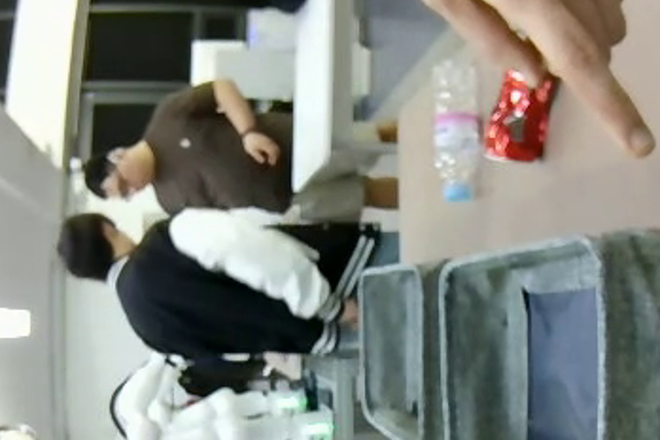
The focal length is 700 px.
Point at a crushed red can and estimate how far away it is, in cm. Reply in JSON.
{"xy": [515, 136], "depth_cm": 63.5}
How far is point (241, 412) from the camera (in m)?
2.56
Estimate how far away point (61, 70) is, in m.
5.02
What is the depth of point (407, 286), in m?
1.04
